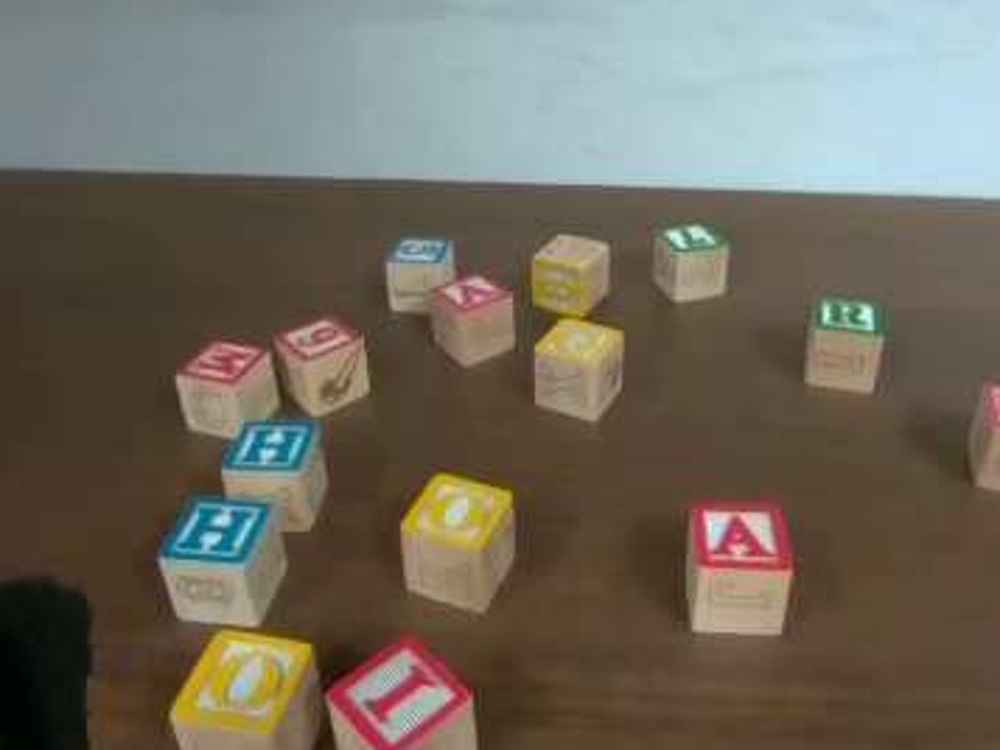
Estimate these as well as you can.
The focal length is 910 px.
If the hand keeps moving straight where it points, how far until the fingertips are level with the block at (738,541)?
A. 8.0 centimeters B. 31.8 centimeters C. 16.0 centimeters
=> C. 16.0 centimeters
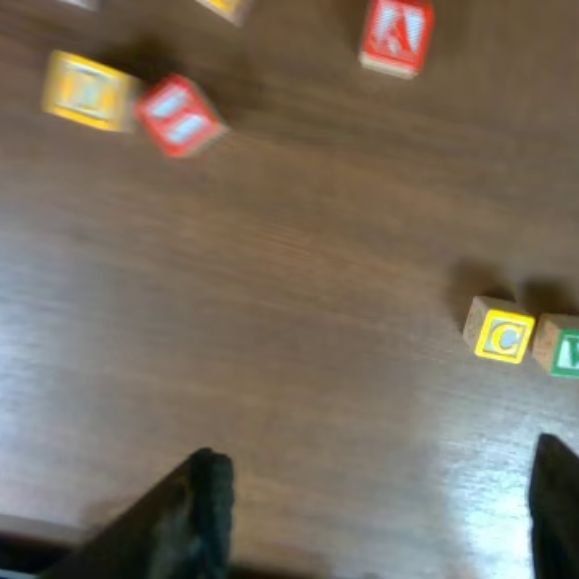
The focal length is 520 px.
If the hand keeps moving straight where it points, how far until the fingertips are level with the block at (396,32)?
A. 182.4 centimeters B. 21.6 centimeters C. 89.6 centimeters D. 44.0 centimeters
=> B. 21.6 centimeters
